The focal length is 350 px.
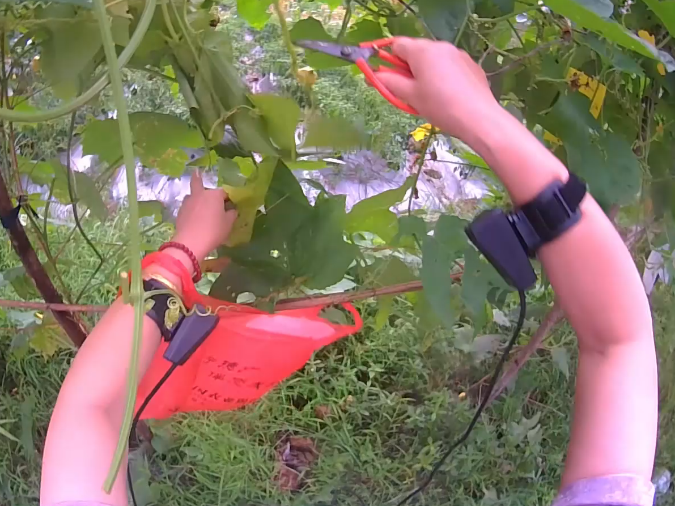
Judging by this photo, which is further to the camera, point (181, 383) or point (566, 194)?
point (181, 383)

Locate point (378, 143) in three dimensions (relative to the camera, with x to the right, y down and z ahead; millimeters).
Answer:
(330, -840, 2619)

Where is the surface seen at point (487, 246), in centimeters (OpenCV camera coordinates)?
(11.6, -0.3, 25.1)

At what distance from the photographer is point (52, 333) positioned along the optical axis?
0.659 meters

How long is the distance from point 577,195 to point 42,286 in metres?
0.710

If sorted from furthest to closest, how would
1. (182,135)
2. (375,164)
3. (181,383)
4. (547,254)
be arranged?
(375,164), (182,135), (181,383), (547,254)

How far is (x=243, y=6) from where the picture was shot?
47.7 cm

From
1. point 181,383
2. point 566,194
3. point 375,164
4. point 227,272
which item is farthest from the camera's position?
point 375,164

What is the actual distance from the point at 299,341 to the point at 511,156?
0.411 metres

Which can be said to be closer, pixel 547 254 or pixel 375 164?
pixel 547 254

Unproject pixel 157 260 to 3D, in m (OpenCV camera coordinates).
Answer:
(-0.183, 0.010, 0.324)

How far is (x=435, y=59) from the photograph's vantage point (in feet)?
0.775

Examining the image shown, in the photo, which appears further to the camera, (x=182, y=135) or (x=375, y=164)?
(x=375, y=164)

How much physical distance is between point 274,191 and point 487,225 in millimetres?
355

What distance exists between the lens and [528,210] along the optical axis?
23.4 cm

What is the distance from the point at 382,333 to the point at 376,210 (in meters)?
0.945

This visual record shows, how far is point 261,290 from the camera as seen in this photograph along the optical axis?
1.665 feet

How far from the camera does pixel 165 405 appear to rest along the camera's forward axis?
0.453m

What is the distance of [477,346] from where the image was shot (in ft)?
4.506

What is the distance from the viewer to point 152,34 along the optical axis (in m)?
0.328

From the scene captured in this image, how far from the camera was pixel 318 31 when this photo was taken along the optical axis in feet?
1.366

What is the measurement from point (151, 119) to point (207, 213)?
24.8 cm

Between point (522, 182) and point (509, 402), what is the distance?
133.0 cm
